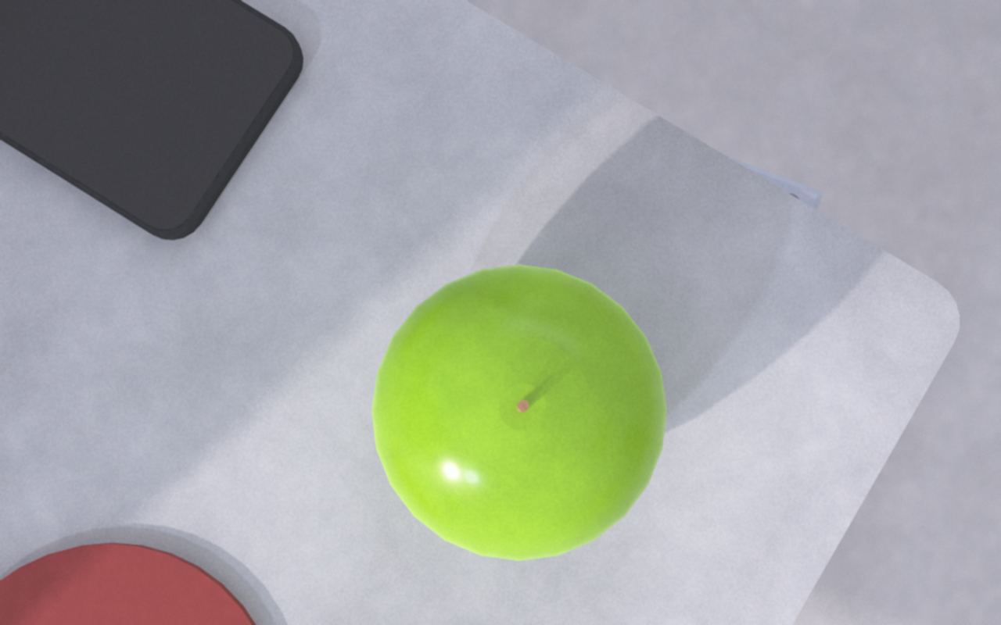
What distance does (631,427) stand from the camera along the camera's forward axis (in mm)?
261

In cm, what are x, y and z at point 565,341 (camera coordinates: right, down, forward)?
(1.5, 0.7, 25.9)

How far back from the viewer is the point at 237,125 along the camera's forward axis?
324 mm

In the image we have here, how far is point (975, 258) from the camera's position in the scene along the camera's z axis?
0.972m

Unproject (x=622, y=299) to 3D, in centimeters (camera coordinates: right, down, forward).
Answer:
(3.6, -0.4, 32.7)

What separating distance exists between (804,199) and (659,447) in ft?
0.338

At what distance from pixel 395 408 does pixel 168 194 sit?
108 millimetres

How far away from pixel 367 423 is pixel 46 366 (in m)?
0.096

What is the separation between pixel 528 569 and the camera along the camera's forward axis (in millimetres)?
318

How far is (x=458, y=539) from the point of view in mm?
270

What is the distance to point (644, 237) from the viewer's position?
1.079 feet

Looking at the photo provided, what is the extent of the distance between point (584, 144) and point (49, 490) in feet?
0.614

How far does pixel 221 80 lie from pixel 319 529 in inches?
5.31

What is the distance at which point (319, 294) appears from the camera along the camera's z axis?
0.326 meters

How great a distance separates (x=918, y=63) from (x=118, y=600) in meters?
0.889

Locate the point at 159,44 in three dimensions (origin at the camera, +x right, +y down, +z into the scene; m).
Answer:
(-0.101, -0.080, 0.326)

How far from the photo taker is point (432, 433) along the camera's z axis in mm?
258

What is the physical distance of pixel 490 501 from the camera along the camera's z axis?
0.842 ft
